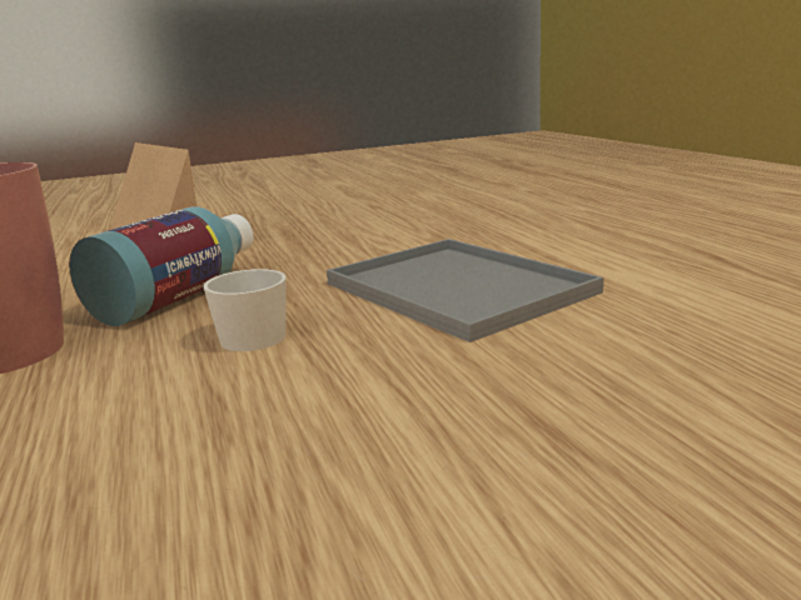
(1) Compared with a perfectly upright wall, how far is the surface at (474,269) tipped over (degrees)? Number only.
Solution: 90
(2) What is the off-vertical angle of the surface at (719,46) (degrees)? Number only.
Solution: 0
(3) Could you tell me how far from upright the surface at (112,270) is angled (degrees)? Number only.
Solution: 0
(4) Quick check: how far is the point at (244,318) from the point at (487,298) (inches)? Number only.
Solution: 6.1
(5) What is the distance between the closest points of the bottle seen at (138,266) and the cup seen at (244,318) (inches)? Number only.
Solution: 2.0
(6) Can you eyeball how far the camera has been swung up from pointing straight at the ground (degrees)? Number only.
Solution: 71
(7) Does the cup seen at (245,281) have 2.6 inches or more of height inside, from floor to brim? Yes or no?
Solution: No.
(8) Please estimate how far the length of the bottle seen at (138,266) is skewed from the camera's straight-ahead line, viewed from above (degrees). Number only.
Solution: 29
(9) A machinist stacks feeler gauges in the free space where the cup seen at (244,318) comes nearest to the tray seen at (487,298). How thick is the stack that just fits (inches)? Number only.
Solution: 2.6
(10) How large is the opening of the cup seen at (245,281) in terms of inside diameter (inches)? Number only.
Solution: 1.7
